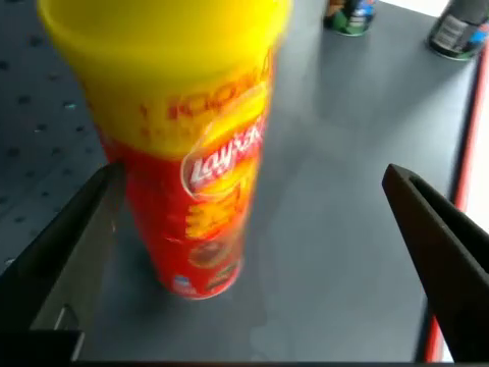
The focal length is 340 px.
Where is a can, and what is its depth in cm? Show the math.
Location: (346, 19)
Endpoints: (324, 17), (373, 17)
Apparent size = 373 - 324 = 49 px
Physical size ≈ 6.2 cm
Depth = focal length · physical size / apparent size = 340 · 6.2 / 49 = 43.0 cm
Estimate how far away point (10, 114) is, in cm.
21.5
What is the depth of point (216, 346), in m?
0.24
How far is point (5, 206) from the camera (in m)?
0.24
